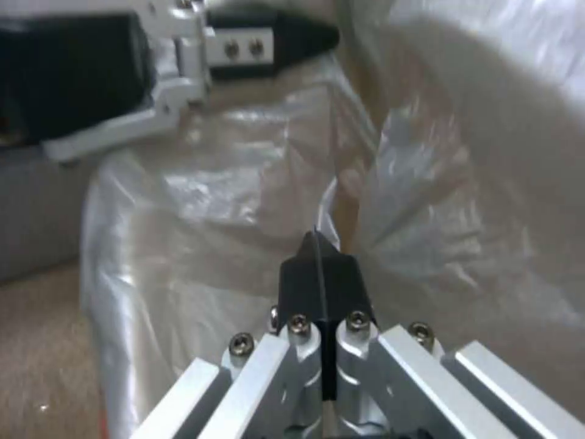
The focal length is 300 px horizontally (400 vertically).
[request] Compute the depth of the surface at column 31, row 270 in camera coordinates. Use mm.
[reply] I'd say 528 millimeters.
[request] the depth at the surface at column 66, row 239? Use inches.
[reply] Estimated at 20.7 inches.
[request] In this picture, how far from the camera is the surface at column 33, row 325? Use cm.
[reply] Roughly 48.9 centimeters.
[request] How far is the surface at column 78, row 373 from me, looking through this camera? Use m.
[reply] The surface at column 78, row 373 sits about 0.461 meters away.
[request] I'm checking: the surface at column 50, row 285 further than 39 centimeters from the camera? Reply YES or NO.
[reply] YES.
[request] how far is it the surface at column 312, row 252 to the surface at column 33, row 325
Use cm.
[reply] Roughly 58.3 centimeters in a straight line.
